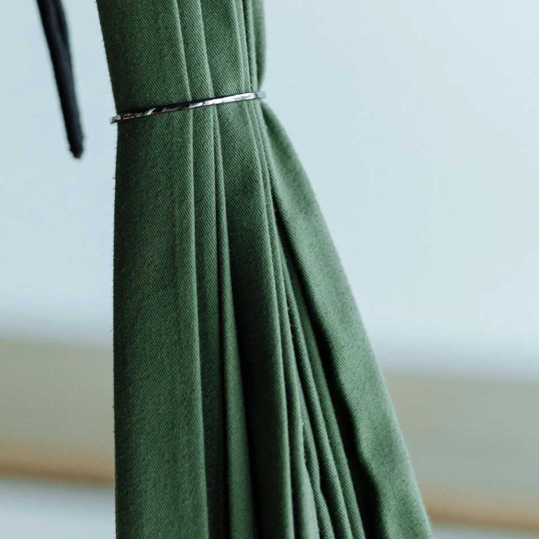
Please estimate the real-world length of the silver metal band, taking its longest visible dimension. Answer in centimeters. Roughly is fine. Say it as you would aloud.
Three centimetres
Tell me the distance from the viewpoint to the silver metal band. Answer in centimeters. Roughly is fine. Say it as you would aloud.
Thirty-five centimetres
